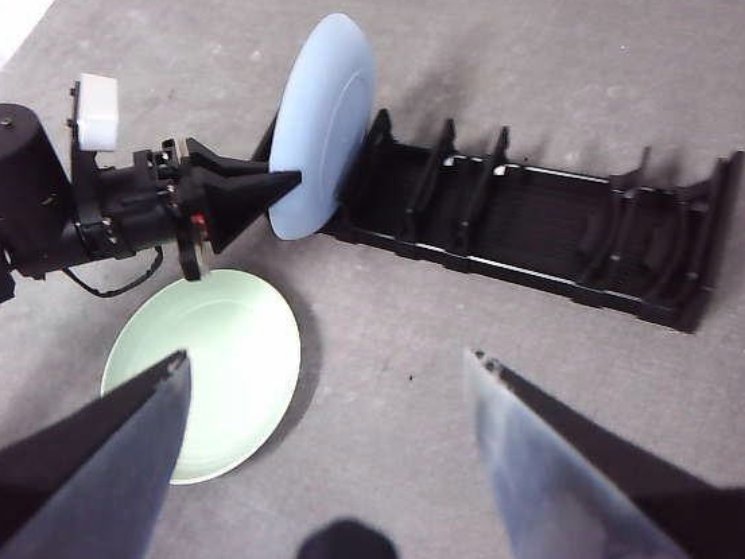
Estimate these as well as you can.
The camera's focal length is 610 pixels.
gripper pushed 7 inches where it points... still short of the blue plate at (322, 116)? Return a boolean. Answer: True
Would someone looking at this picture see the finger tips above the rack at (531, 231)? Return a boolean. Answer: False.
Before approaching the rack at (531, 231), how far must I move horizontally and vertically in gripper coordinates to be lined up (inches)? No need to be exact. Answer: Right by 7 inches / down by 4 inches.
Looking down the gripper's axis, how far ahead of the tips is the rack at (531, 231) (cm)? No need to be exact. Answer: About 40 centimetres.
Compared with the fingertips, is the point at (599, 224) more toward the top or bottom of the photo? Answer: Top.
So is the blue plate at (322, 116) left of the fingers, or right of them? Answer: Left.
